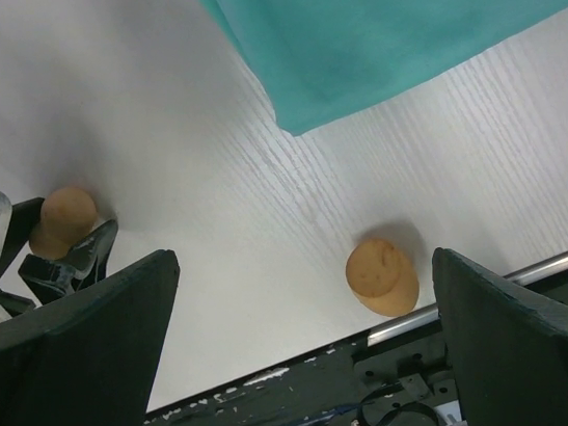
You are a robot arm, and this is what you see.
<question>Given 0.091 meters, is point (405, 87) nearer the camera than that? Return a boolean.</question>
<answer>False</answer>
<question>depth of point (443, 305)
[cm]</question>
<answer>It's roughly 13.7 centimeters from the lens.</answer>
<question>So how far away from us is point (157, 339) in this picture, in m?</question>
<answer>Approximately 0.133 meters.</answer>
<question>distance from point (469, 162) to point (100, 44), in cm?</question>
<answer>22.0 centimeters or so.</answer>
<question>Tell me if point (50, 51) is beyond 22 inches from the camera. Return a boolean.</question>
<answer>False</answer>
